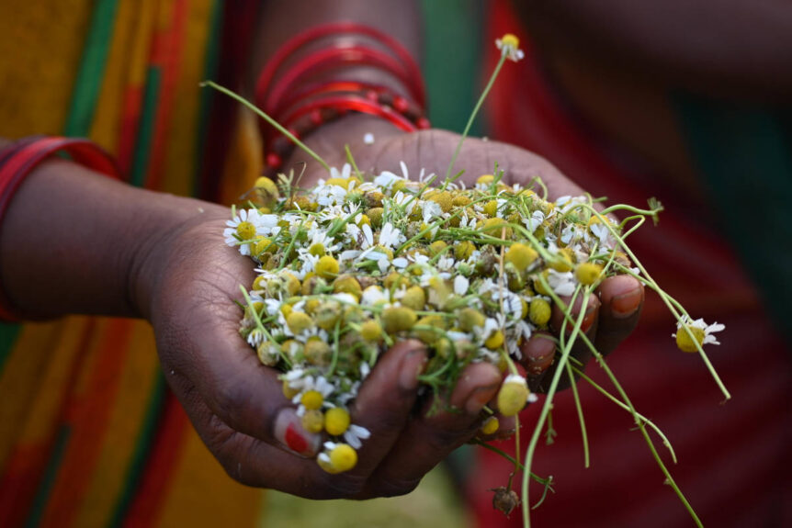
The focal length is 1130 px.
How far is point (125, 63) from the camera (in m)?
0.48
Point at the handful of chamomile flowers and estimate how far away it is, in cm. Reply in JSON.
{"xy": [407, 282], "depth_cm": 32.4}
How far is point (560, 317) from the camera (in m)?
0.33
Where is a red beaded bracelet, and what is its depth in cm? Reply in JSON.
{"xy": [335, 93], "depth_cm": 46.9}
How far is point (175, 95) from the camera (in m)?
0.49
